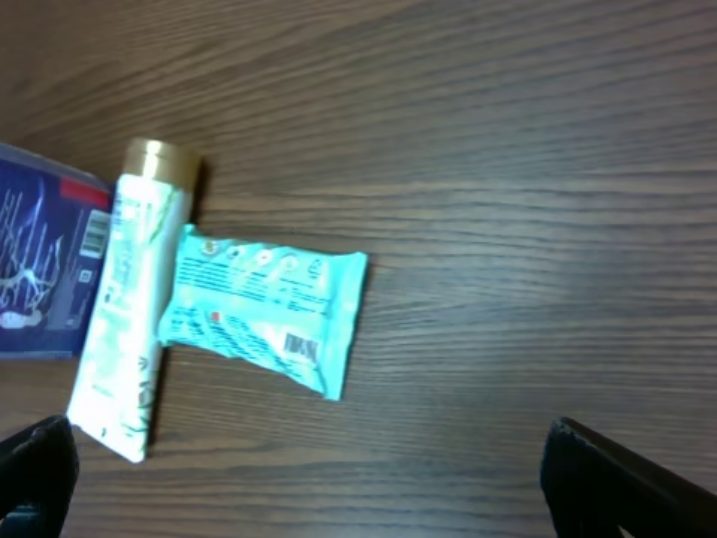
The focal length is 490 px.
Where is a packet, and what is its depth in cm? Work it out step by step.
Pixel: (266, 298)
Edges: (174, 291), (352, 327)
Span in pixels = sqrt((352 - 174)^2 + (327 - 291)^2) = 182 px
Real span: about 11.9 cm
Distance from the camera = focal length * real span / span in pixels = 490 * 11.9 / 182 = 32.0 cm
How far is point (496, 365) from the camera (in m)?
0.270
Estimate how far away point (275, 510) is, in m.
0.302
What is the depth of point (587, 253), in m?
0.261
